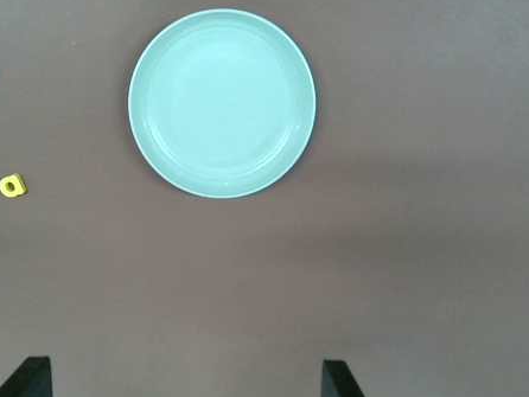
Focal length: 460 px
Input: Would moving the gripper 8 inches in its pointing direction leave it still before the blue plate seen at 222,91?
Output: yes
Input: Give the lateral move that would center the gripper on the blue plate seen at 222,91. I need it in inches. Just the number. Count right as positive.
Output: +0.6
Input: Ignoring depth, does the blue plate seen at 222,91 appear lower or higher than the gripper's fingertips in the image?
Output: higher
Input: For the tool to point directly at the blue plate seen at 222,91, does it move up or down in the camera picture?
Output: up
